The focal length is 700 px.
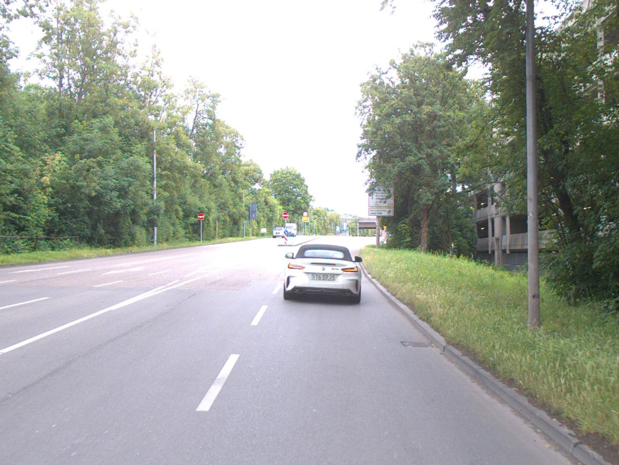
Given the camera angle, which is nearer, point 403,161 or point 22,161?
point 22,161

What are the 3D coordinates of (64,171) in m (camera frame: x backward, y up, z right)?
(-35.96, 2.96, -12.45)

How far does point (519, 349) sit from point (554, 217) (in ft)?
33.2

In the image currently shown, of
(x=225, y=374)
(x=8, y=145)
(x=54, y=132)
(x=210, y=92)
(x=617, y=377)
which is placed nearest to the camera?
(x=617, y=377)

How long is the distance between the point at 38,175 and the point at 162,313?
25.5 meters

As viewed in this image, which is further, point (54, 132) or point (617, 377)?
point (54, 132)

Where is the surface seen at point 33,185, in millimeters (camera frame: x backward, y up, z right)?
(-32954, 2086, -12828)

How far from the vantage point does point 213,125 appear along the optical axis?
7498 cm

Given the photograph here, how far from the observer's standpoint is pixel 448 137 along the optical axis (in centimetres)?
4898

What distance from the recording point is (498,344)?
27.8ft

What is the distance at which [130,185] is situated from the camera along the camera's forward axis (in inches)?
1661

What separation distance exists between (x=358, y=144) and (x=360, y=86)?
388 centimetres

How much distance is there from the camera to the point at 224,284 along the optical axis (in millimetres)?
20757

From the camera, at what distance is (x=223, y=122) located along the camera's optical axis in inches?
3024

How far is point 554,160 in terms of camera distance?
1545cm

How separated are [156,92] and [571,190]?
4031 cm

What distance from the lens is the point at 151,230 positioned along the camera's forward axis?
5261 centimetres

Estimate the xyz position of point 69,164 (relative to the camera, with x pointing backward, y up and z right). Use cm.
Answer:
(-4086, 374, -1385)

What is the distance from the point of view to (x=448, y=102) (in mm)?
47848

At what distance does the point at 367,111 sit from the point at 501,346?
48.1 metres

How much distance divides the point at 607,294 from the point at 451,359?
7428mm

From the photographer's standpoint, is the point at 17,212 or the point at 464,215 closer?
the point at 17,212

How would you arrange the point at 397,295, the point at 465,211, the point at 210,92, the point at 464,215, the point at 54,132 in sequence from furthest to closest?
the point at 210,92 > the point at 464,215 > the point at 465,211 > the point at 54,132 > the point at 397,295
